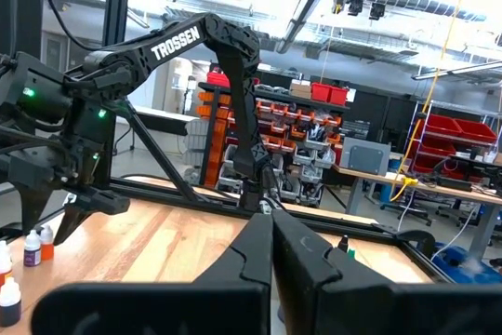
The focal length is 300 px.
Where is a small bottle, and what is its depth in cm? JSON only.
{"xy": [32, 260], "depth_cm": 39.4}
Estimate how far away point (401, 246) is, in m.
0.700
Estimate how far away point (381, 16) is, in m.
4.031
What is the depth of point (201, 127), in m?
2.755
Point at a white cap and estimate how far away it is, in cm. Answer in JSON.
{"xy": [9, 297], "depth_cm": 29.6}
